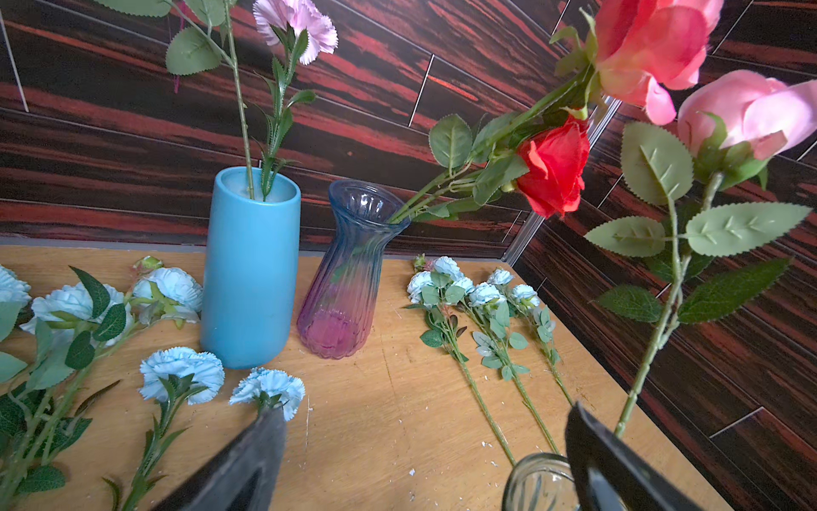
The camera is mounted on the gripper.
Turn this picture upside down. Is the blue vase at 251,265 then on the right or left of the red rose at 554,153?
right
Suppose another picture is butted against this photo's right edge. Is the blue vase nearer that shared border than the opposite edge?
no
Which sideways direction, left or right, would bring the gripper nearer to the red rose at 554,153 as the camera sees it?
right
